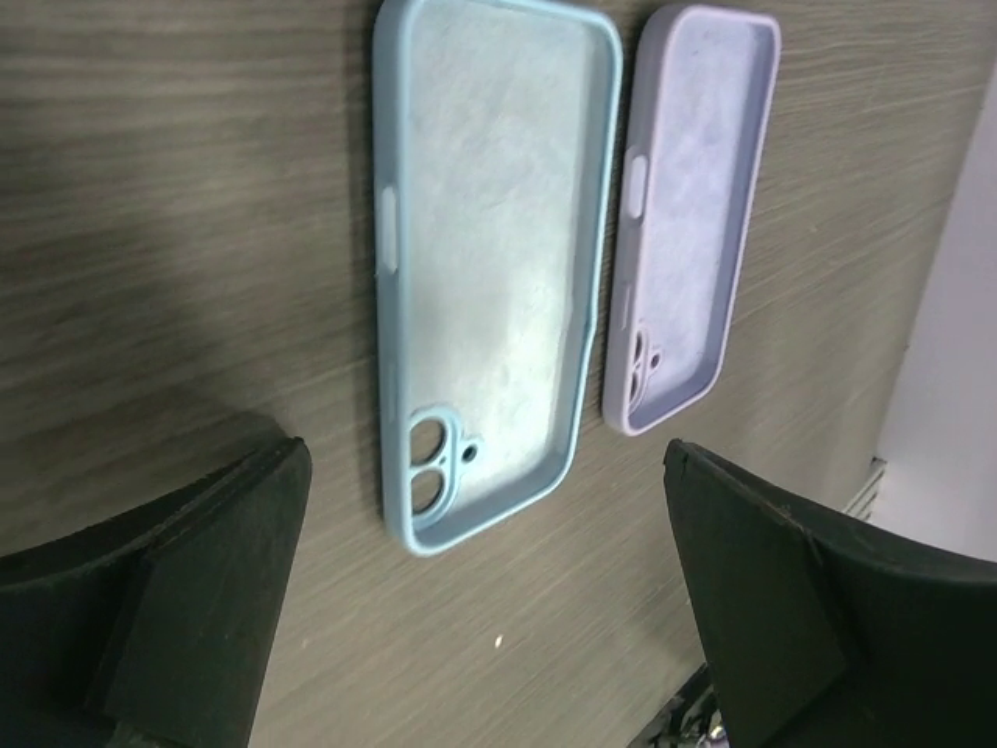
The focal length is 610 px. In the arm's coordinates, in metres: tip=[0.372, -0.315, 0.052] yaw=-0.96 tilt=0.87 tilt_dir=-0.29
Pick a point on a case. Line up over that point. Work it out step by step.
Case: at (496, 92)
Going straight down, the gripper lands at: (413, 413)
Error right in the image ≈ 0.029 m
Error up in the image ≈ 0.082 m
Image right, in the arm's axes = (cos(yaw), sin(yaw)) = (cos(-0.96), sin(-0.96)) = (0.574, -0.819)
Image up, in the arm's axes = (-sin(yaw), cos(yaw)) = (0.819, 0.574)
Move = error right · image right + error up · image up = 0.029 · (0.574, -0.819) + 0.082 · (0.819, 0.574) = (0.084, 0.023) m
New position = tip + move = (0.372, -0.315) + (0.084, 0.023) = (0.456, -0.292) m
Length of the move = √(0.084² + 0.023²) = 0.087 m
Lined up before moving (within 0.02 m)? 0.087 ≥ 0.02, so no
